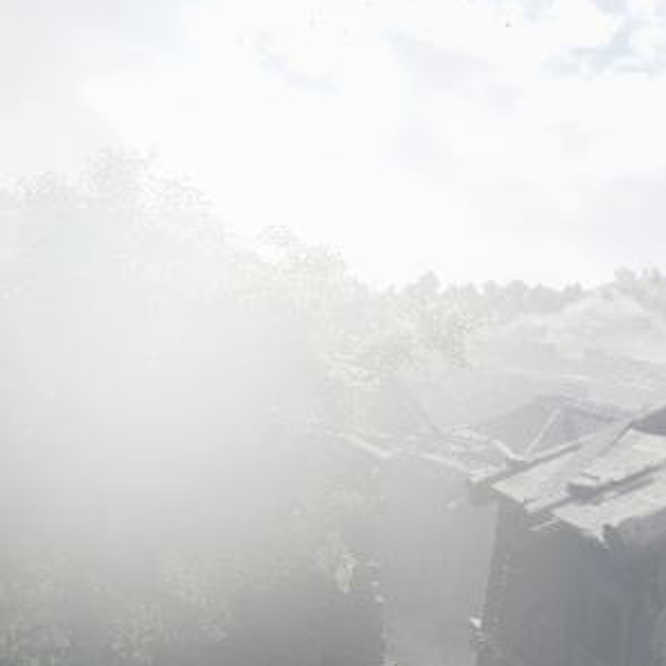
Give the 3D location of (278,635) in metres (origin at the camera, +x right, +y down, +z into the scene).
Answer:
(-1.47, 6.76, 18.54)

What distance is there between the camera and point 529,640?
14777 mm

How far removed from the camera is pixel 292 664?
18.4 m

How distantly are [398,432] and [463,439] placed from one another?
33.0ft

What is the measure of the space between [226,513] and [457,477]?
20.7 metres

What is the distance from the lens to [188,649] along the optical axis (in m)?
19.5

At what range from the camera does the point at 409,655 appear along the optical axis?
2681 cm

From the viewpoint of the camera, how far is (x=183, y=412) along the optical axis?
38.8 ft

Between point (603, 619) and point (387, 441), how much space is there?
8668mm

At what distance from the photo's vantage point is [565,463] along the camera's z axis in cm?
1513

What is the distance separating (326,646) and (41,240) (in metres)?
14.7

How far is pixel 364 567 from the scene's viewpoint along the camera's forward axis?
21194 millimetres

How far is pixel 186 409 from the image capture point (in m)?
11.5

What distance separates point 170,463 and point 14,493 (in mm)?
2633

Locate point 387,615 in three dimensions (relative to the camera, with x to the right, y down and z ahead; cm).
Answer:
(166, 1004, 3014)

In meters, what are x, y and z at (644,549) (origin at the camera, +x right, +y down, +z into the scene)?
(4.10, 2.74, 11.33)

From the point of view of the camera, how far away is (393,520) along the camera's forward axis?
33082mm

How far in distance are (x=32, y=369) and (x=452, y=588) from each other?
2300 centimetres
